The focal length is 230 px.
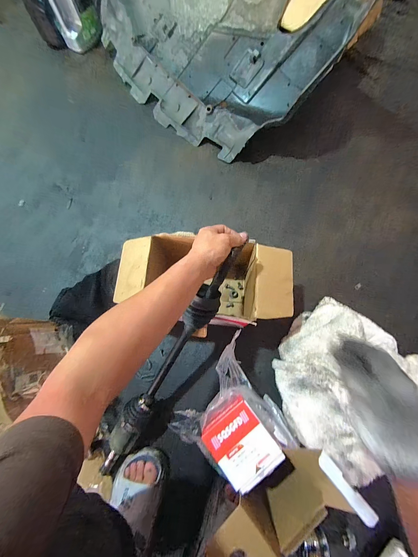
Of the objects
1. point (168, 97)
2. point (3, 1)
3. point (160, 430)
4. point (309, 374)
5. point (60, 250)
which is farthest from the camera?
point (3, 1)

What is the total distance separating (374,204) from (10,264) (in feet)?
4.360

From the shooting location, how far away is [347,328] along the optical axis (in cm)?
53.1

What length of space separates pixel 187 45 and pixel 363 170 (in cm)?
87.4

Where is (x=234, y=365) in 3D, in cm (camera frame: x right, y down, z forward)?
(6.7, 23.4, 61.8)

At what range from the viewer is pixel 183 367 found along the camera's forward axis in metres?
0.701

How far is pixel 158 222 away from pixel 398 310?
0.839 m

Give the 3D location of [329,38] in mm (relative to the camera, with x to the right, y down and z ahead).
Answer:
(406, -810, 776)

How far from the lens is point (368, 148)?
2.987 feet

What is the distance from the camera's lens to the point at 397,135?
0.911 meters

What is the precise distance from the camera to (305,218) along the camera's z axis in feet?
2.632

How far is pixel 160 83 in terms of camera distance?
3.183 ft

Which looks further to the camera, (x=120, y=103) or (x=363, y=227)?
(x=120, y=103)

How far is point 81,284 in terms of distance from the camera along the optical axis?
2.363ft

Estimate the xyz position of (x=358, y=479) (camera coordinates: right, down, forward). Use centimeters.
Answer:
(30.2, 40.7, 46.6)

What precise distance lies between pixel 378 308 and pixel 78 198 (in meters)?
1.106

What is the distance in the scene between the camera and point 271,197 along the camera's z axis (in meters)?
0.835

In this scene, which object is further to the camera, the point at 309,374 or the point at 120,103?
the point at 120,103

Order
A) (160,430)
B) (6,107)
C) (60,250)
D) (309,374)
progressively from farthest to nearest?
(6,107) > (60,250) > (160,430) > (309,374)

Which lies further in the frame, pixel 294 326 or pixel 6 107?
pixel 6 107

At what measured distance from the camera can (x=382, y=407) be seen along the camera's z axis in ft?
0.886

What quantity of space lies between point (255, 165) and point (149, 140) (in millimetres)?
443

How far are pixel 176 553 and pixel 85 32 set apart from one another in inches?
76.45
